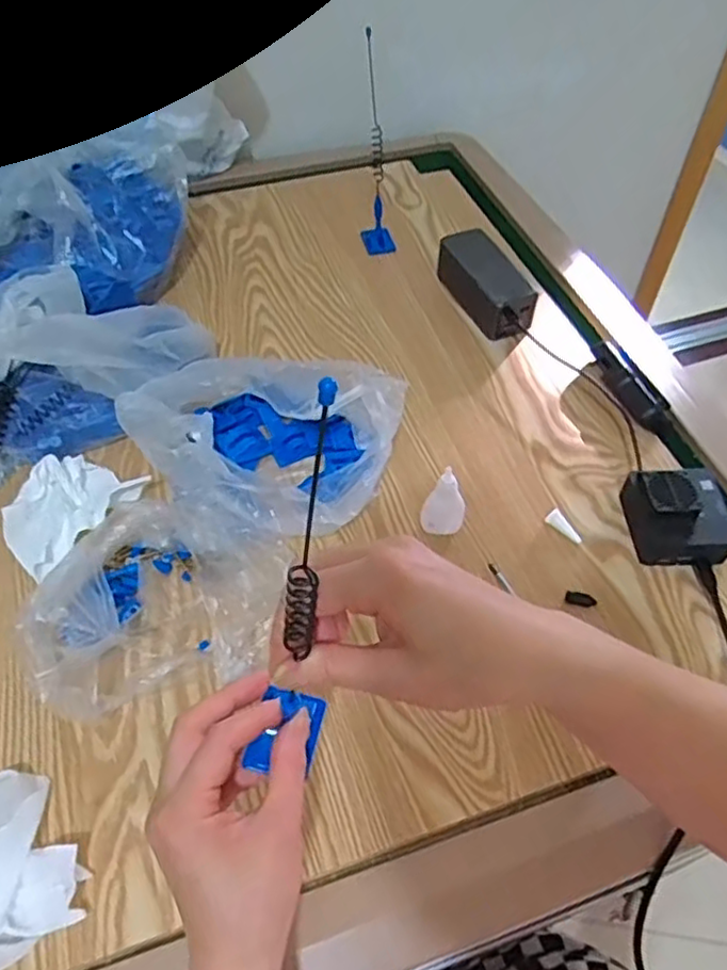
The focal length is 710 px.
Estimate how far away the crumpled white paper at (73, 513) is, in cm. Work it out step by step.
Edges: (30, 577), (149, 476)
True size ≈ 13.0 cm
Apparent size = √((149 - 30)² + (577 - 476)²) = 156 px
Depth = focal length × true size / apparent size = 710 × 13.0 / 156 = 59.2 cm
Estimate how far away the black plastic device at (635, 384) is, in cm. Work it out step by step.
Edges: (596, 345), (664, 431)
True size ≈ 10.6 cm
Apparent size = √((664 - 596)² + (431 - 345)²) = 110 px
Depth = focal length × true size / apparent size = 710 × 10.6 / 110 = 68.4 cm
